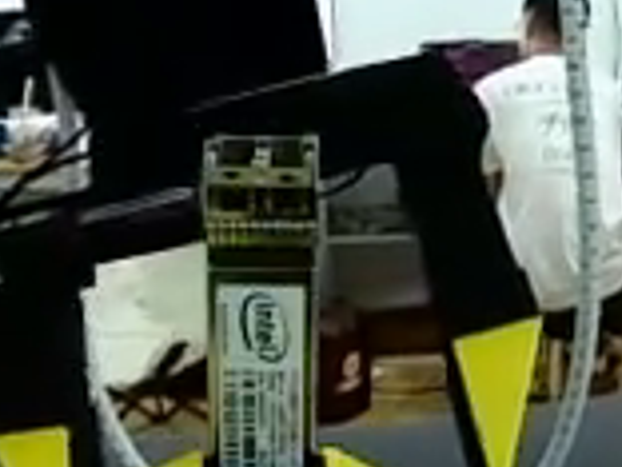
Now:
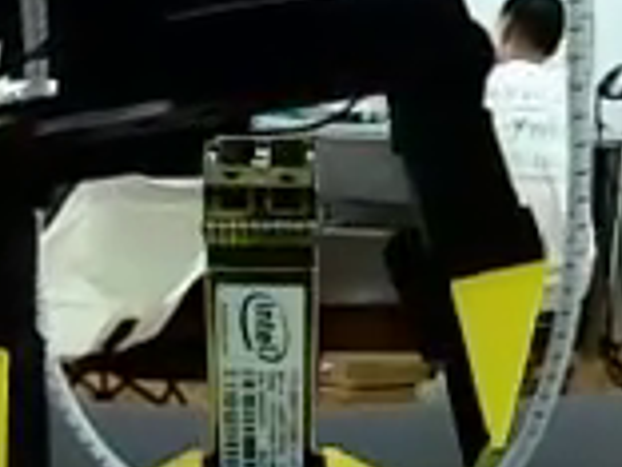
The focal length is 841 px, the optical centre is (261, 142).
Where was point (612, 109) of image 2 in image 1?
out of view
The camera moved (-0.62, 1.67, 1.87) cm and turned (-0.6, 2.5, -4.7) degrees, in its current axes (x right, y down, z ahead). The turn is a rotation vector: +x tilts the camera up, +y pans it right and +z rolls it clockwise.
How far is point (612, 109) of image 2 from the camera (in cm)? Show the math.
Same point in image 1: out of view, so can't triangulate
Depth: about 246.3 cm
